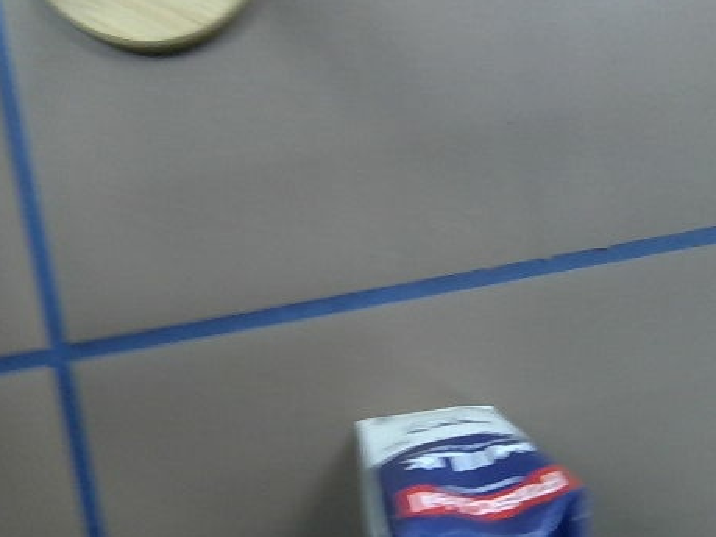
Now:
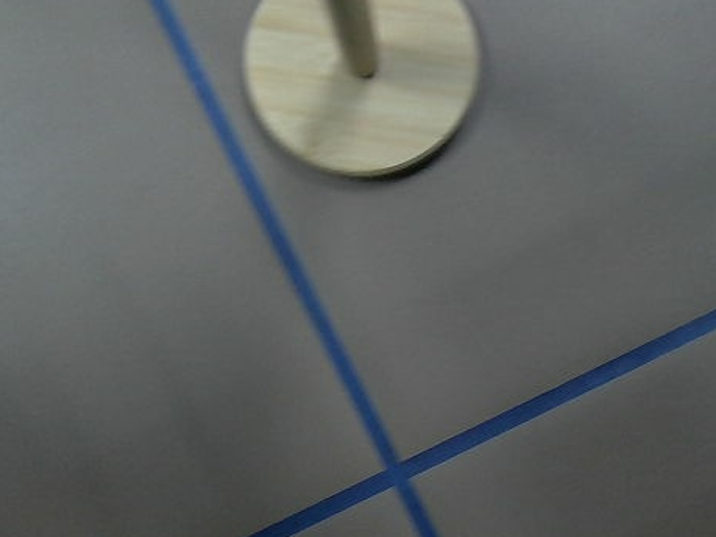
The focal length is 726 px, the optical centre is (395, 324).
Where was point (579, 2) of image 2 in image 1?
out of view
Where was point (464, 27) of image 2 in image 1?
out of view
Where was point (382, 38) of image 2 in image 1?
out of view
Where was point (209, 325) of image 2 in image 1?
out of view
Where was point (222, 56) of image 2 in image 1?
out of view
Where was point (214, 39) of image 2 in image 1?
out of view
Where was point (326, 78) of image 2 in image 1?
out of view
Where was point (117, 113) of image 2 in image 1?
out of view
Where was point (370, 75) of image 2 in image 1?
out of view
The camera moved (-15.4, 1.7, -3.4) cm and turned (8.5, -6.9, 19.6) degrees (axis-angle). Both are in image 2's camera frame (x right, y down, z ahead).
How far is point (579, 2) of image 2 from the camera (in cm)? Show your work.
Same point in image 1: out of view, so can't triangulate
Depth ≈ 40.4 cm
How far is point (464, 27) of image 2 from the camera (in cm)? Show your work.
Same point in image 1: out of view, so can't triangulate
Depth ≈ 39.4 cm
